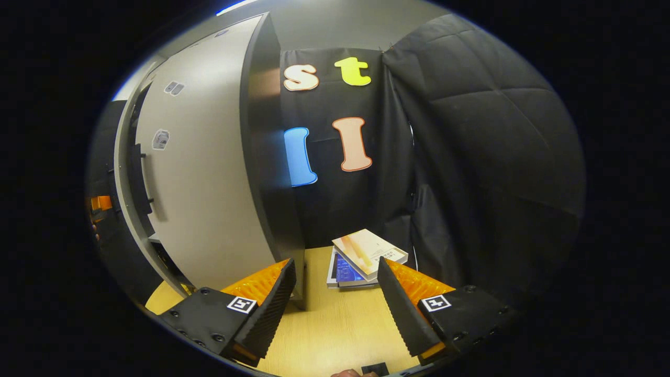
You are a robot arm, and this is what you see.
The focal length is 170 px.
How much distance lies between pixel 384,308 and pixel 433,86, point to point?
a. 25.2 in
b. 36.2 in
b
Looking from the camera, how much further away is pixel 446,231 than pixel 388,270?
a. 47.2 in
b. 23.0 in
b
Find the distance between pixel 384,308 and the camera.
a. 47.2 in
b. 14.6 in
c. 84.9 in
d. 26.2 in
b
